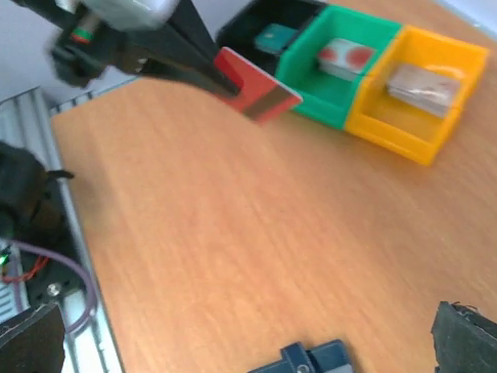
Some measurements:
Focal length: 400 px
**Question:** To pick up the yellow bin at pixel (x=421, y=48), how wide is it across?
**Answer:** 0.122 m

